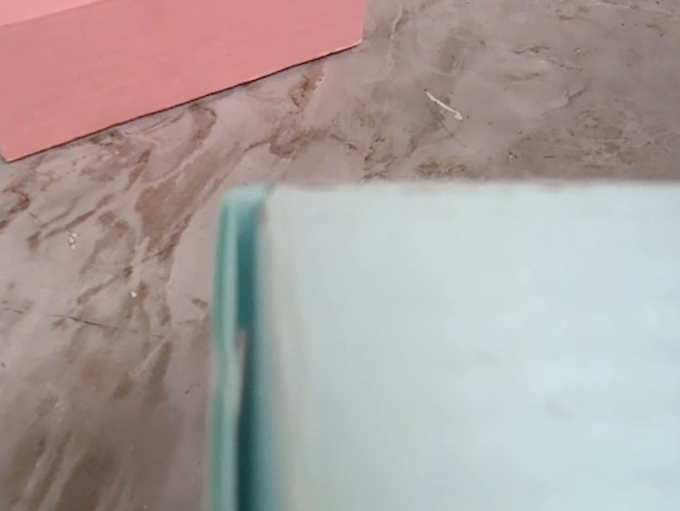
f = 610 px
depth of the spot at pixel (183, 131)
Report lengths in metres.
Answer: 0.215 m.
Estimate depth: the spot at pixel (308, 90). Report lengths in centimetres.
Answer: 24.2 cm.
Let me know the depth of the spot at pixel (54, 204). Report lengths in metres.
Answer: 0.183 m.
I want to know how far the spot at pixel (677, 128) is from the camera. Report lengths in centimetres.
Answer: 25.8 cm.
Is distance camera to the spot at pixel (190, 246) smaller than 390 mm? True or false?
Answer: True.
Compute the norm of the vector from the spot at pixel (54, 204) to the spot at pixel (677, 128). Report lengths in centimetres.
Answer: 22.5 cm.
